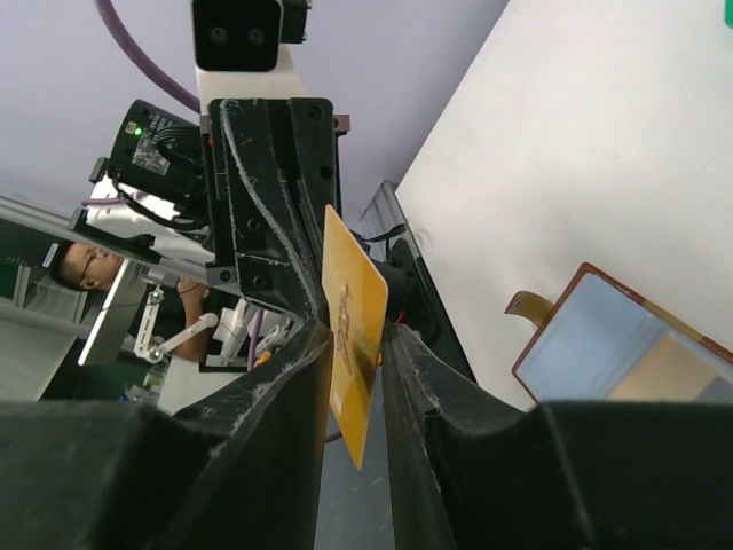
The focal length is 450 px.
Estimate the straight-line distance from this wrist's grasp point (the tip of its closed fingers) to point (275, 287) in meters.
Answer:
0.08

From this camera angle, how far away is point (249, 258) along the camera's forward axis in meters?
0.23

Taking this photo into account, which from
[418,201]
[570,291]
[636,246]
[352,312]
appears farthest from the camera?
[418,201]

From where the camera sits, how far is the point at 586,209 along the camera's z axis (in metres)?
0.35

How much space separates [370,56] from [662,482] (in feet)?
2.38

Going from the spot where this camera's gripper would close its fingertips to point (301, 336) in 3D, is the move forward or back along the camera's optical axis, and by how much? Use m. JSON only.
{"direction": "back", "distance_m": 0.029}

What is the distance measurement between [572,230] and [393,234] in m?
0.32

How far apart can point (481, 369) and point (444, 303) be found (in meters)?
0.10

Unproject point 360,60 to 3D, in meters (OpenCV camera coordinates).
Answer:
(-0.005, -0.318, 0.674)

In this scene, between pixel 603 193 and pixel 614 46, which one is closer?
pixel 603 193

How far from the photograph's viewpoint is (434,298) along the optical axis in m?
0.50

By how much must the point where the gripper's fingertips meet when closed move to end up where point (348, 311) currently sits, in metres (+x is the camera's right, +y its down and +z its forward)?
(-0.003, -0.005, 0.004)

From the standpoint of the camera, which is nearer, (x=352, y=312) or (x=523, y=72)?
(x=352, y=312)

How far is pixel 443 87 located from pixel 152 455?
755 millimetres

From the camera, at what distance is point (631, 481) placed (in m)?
0.03

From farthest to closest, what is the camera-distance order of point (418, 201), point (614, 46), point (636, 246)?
point (418, 201)
point (614, 46)
point (636, 246)

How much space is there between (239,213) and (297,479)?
173mm

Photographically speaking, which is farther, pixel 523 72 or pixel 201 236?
pixel 523 72

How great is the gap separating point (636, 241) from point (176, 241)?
47.2 centimetres

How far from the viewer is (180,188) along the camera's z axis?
296 mm

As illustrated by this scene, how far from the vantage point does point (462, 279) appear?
1.541 ft

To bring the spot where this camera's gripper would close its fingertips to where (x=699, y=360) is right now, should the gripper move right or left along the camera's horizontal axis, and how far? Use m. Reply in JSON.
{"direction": "right", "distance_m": 0.178}

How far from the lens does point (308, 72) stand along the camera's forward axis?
2.219ft

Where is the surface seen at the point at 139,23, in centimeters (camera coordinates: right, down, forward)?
(-30.2, -33.4, 59.8)

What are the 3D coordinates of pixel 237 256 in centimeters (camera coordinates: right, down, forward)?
(-6.3, -0.8, 22.5)

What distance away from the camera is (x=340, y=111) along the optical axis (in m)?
0.71

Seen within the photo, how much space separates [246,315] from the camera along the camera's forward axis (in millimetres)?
1238
